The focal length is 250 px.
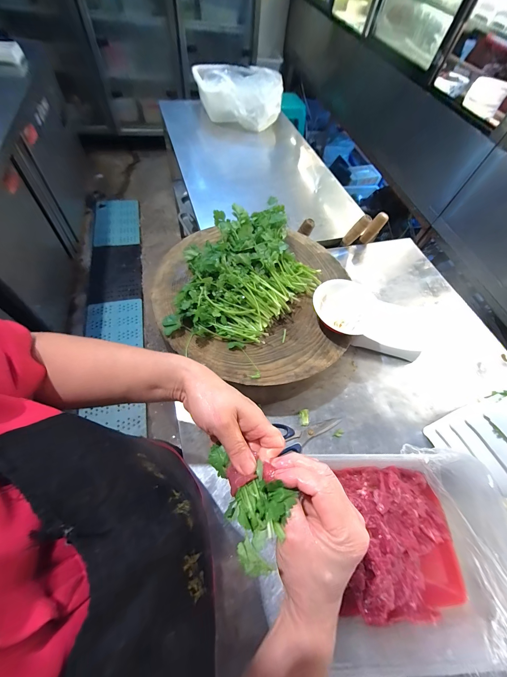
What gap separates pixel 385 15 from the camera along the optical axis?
4.340 ft

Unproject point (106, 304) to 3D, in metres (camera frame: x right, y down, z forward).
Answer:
(-0.834, -0.197, 1.448)

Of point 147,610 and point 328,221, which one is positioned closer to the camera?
point 147,610

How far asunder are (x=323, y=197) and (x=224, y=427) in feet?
3.061

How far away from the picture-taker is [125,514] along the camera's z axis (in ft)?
0.651

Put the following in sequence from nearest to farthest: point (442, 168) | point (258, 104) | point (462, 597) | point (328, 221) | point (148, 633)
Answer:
point (148, 633) → point (462, 597) → point (328, 221) → point (258, 104) → point (442, 168)

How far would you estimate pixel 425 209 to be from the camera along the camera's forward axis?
122.2 cm

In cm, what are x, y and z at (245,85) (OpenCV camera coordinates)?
(-3.0, -94.9, 95.7)

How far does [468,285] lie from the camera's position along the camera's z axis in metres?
1.574

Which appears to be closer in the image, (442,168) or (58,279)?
(442,168)

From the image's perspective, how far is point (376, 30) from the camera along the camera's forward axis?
53.18 inches

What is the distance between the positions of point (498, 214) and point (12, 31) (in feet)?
10.232

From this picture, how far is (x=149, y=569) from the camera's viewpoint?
0.560 ft

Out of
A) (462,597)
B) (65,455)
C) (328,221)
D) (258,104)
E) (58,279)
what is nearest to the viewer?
(65,455)

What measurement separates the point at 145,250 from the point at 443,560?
1878 millimetres

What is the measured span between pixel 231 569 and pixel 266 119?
139.2 centimetres

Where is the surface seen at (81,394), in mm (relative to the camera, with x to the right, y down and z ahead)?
(-188, 61, 280)

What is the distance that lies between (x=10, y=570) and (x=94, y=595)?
4.8 centimetres

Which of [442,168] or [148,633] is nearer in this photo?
[148,633]

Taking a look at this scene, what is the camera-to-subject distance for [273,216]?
506mm

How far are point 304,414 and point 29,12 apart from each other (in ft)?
9.218

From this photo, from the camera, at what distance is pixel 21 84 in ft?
3.949

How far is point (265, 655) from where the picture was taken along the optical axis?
208 millimetres
